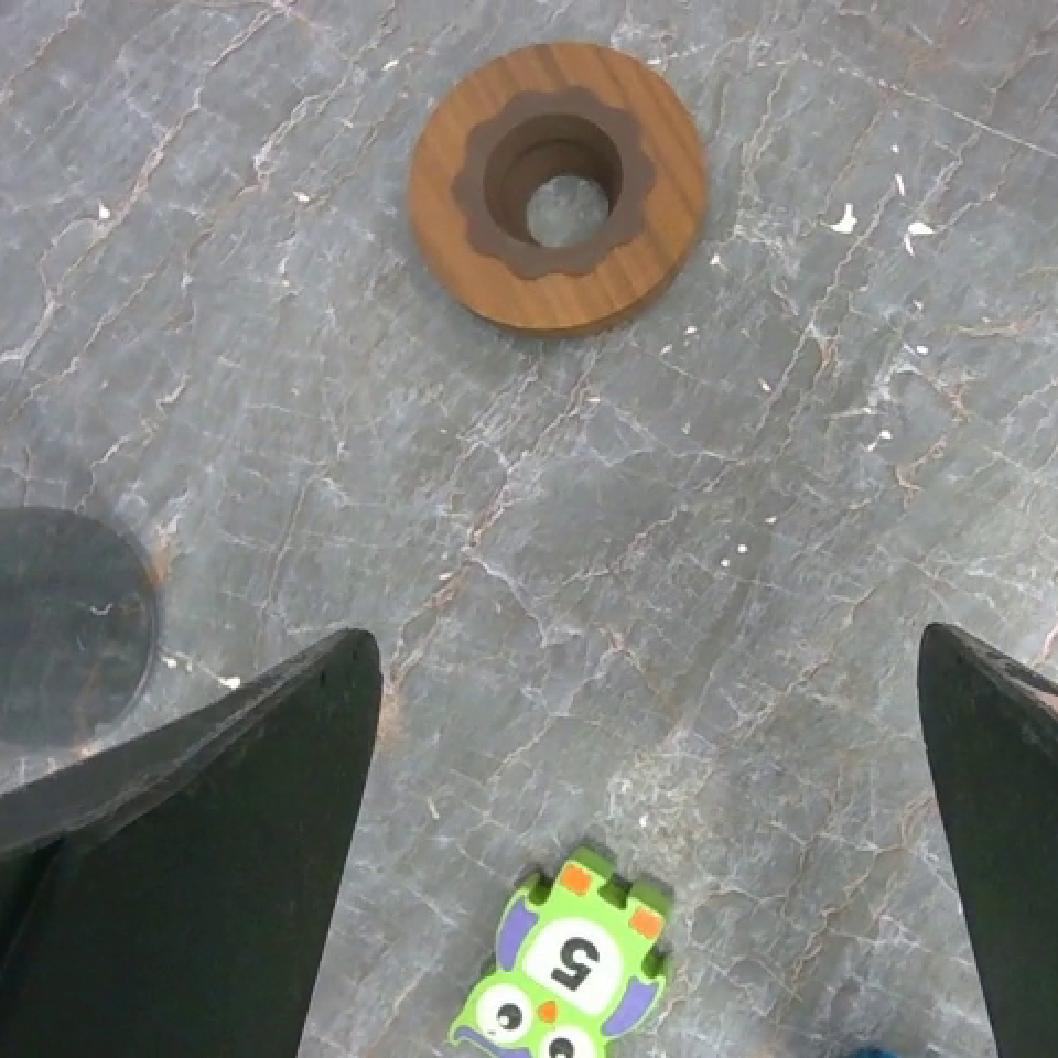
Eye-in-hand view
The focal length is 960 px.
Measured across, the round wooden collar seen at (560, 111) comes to 4 inches.
